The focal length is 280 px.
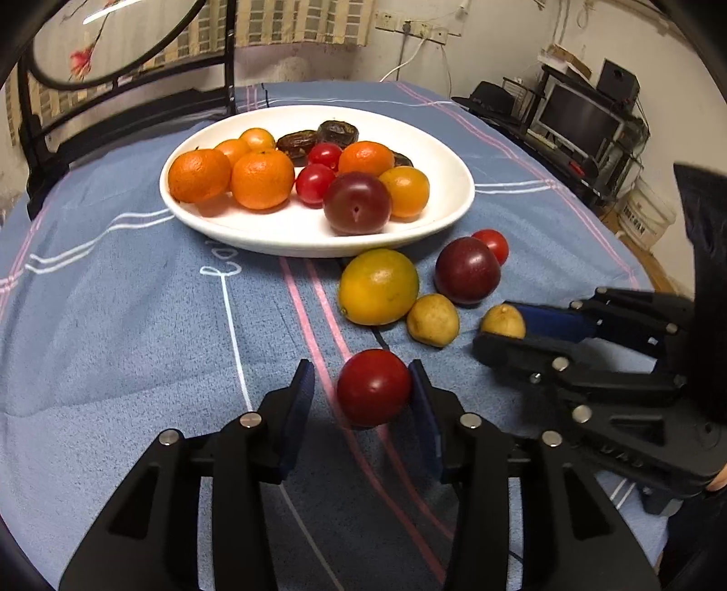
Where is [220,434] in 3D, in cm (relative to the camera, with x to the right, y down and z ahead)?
(-4.1, 3.9, 6.7)

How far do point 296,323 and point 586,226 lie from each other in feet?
1.148

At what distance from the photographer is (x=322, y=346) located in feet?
0.442

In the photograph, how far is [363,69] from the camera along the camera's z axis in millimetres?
833

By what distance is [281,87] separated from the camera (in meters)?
0.424

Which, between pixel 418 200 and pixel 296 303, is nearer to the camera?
pixel 296 303

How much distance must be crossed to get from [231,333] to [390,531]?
118mm

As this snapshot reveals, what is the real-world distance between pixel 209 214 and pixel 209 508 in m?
0.173

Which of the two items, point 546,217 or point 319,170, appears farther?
point 546,217

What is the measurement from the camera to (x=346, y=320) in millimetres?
146

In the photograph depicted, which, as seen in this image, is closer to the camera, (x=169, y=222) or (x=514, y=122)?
(x=169, y=222)

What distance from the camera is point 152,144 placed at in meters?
0.259

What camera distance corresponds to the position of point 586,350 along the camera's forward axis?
0.493 ft

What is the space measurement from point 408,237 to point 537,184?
0.918 feet

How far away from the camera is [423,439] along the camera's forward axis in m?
0.085

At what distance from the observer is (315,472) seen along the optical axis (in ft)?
0.321

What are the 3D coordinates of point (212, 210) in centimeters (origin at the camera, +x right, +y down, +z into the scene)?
(-10.2, -6.2, 16.9)

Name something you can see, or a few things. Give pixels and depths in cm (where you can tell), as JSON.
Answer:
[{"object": "boxy black housing", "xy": [706, 291]}, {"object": "tomato", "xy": [373, 387], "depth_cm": 10.0}]
